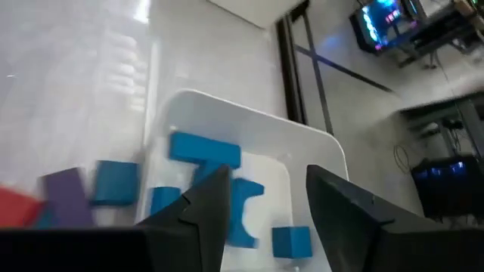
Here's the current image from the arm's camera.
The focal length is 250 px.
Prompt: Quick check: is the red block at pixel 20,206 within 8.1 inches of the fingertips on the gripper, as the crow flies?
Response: yes

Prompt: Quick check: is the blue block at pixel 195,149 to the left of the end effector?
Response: yes

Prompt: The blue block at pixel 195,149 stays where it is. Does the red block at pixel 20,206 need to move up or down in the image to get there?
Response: up

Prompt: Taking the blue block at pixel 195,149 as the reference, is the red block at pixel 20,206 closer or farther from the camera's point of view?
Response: closer

